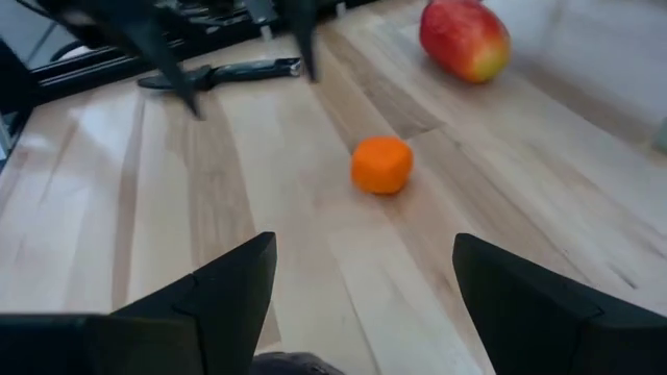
- is it lined up with the orange ball located at <381, 165> within 2 in or not
Write 1 for yes and 0 for no.
- 1
- Would a 2.6 in advance of the TCP along its approach vector fall short of the orange ball located at <381, 165>? Write 1 for yes and 0 for no.
- 1
